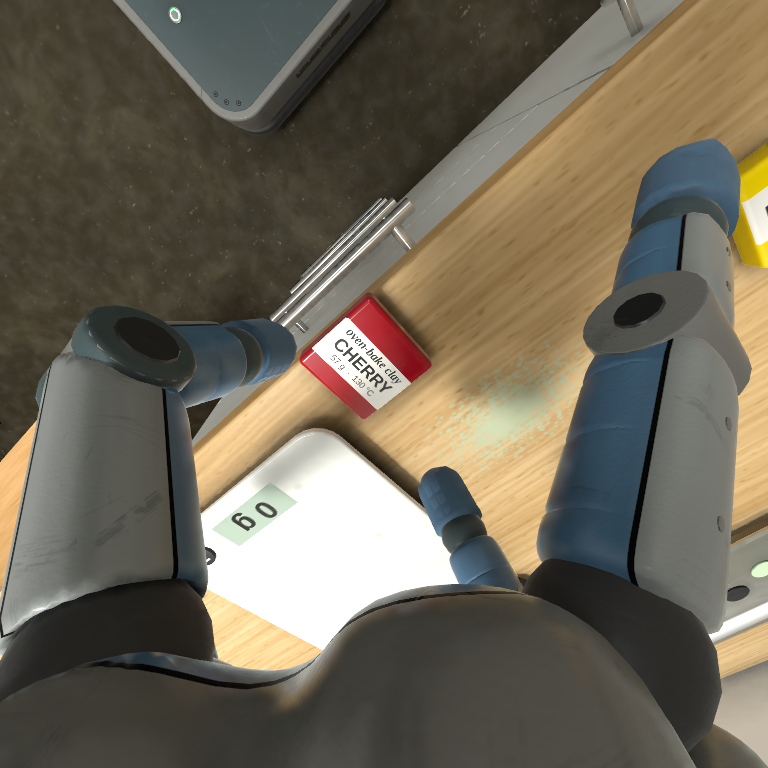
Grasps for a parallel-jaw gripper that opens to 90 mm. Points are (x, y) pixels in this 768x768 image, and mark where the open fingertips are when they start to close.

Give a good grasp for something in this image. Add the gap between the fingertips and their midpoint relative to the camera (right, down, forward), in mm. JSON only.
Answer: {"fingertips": [[319, 394], [417, 312]], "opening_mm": 77, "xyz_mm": [-11, -17, 216]}

